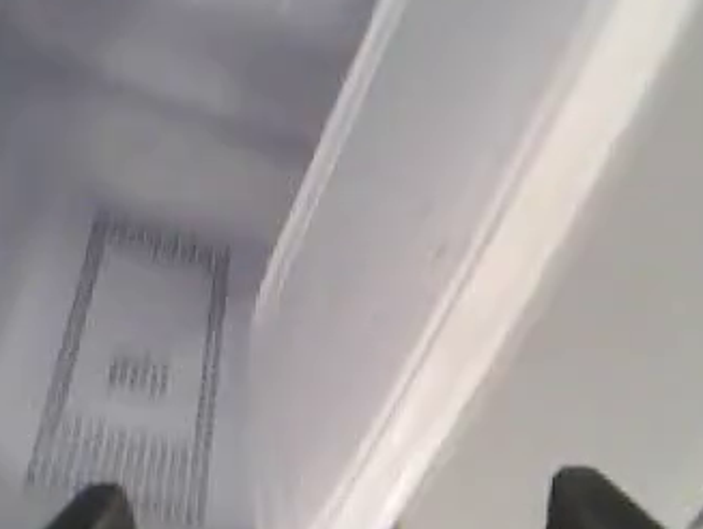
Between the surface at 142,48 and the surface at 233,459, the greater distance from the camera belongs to the surface at 142,48.
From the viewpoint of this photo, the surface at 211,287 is 40.8 cm away.
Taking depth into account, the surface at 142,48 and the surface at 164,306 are 12.6 cm apart.
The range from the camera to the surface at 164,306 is 39.0 cm.
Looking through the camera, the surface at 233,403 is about 36.6 cm away.
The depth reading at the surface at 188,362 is 37.4 cm.
